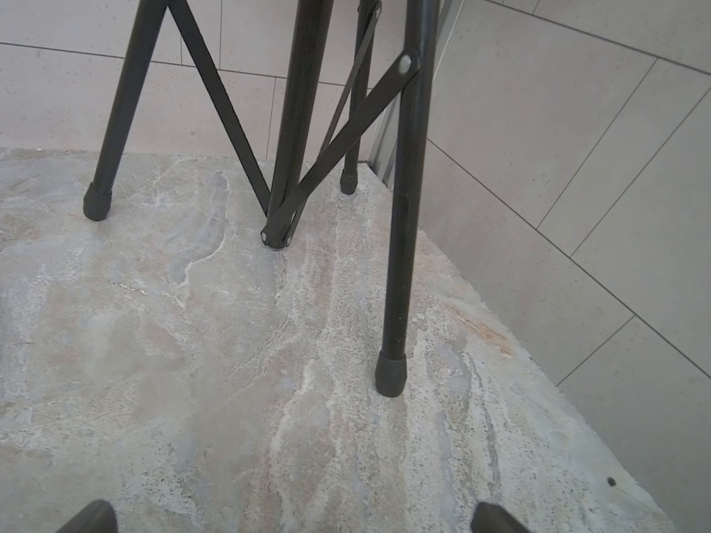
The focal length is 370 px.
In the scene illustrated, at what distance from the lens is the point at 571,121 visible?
33.0cm

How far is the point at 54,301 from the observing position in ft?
0.67

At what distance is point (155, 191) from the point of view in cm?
31.9

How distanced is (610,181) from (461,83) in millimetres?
180

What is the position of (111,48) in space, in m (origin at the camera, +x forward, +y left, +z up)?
(0.328, 0.226, 0.187)

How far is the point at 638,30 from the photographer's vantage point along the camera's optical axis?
29.7 centimetres

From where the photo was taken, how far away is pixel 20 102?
0.31m

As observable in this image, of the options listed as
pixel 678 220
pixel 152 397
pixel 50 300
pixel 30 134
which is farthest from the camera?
pixel 30 134

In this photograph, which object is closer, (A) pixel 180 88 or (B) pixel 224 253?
(B) pixel 224 253

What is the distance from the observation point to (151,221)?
0.934 ft

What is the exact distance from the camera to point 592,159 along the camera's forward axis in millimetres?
316

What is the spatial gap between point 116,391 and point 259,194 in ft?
0.54

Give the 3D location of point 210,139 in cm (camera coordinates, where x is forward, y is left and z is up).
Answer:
(41.4, 16.7, 13.2)

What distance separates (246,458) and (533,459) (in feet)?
0.54

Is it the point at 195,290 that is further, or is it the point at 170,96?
the point at 170,96

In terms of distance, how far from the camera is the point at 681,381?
266 mm

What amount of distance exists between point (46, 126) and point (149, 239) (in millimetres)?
181

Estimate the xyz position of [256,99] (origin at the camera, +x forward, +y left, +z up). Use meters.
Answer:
(0.419, 0.114, 0.171)

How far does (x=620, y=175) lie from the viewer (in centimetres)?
30.0

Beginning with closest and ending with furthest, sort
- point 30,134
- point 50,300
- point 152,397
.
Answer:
point 152,397, point 50,300, point 30,134

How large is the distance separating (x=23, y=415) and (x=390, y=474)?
0.19 metres

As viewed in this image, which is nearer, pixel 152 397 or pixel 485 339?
pixel 152 397

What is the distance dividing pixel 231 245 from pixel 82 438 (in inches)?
6.72
